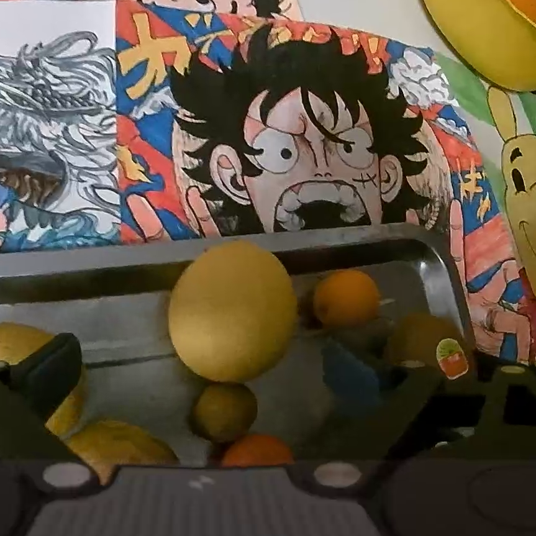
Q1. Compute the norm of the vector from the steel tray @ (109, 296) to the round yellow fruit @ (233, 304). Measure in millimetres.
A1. I'd say 65 mm.

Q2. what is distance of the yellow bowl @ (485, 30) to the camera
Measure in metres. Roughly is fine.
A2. The camera is 0.30 m from the yellow bowl @ (485, 30).

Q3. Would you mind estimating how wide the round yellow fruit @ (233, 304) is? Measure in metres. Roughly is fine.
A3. I'd say 0.05 m.

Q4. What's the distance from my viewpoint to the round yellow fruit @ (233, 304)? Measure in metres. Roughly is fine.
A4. Roughly 0.19 m.

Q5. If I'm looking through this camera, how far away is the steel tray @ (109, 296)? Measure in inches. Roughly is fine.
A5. It's roughly 8 in from the lens.

